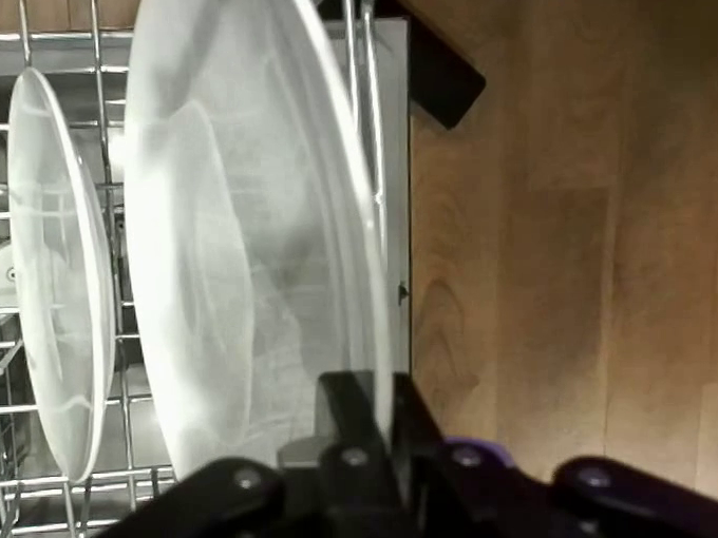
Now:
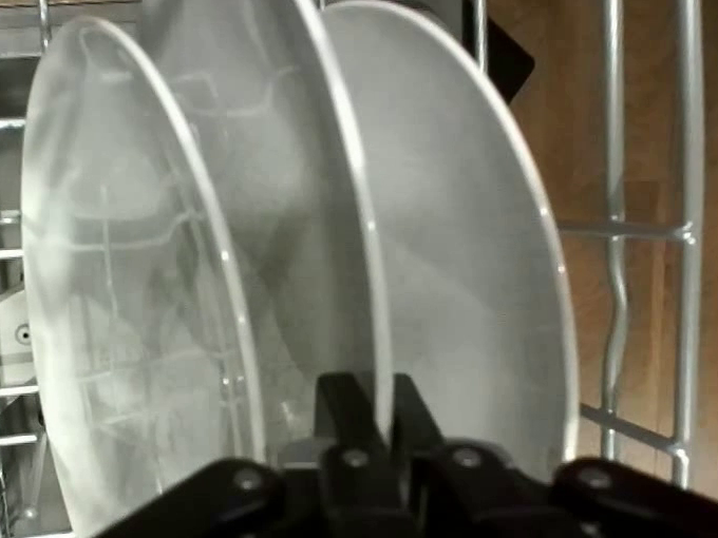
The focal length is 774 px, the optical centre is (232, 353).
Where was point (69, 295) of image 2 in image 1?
[39, 247]
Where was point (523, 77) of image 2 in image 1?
[474, 94]
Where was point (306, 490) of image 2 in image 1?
on the gripper
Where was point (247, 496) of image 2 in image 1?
on the gripper
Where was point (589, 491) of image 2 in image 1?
on the gripper
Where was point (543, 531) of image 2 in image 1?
on the gripper
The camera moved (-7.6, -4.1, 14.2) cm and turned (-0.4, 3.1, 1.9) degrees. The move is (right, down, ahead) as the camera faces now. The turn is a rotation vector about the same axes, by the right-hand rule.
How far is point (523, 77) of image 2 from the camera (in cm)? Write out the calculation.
Match in image 1: (474, 94)
Lens distortion: small
Without the rotation = (474, 94) rotated by (0.4, -3.1, -1.9) degrees = (421, 85)
Parallax in x = 421 - 523 = -102 px
Pixels from centre = 421 - 232 = 189 px
Depth = (focal length * move right - pixels from centre * move ahead) / parallax = (774 * (-7.6) - 189 * 14.2) / (-102) = (-5882.4 - 2683.8) / (-102) = -8566.2 / (-102) = 84.0 cm
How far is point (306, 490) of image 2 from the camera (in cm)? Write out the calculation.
Match in image 1: it moves with the camera, so can't triangulate
Estimated depth: about 12.7 cm
